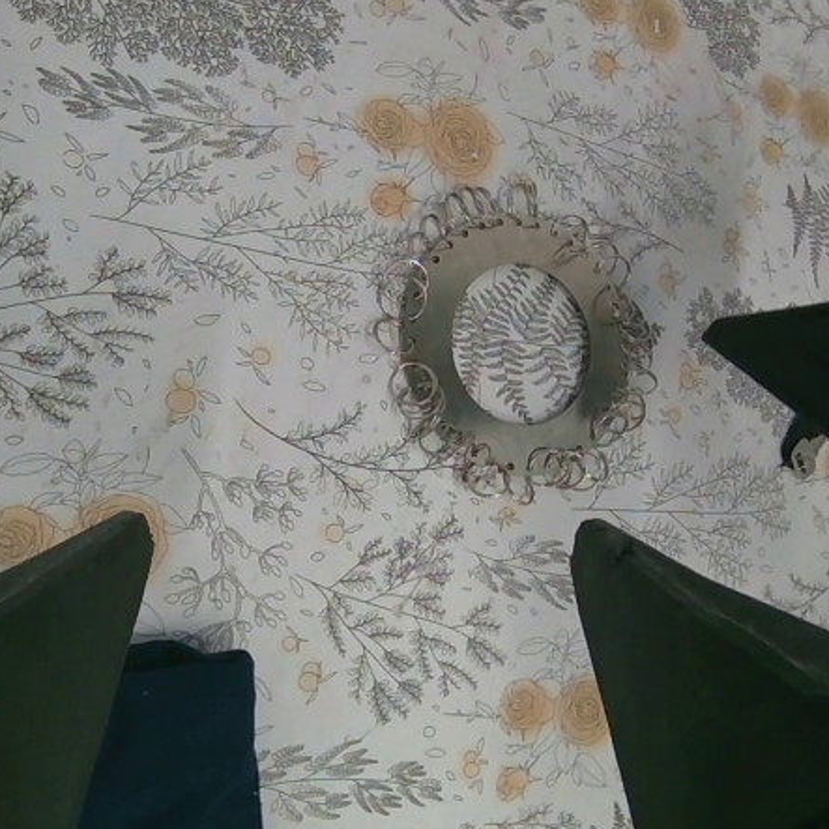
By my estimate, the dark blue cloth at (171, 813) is 0.28 meters from the camera.
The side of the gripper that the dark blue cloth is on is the left.
